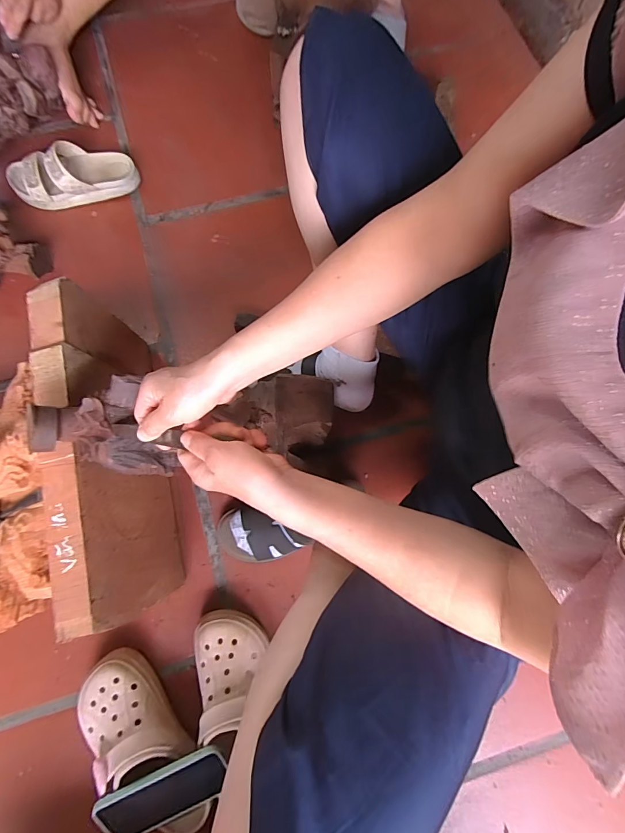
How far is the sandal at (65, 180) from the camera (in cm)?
70.7
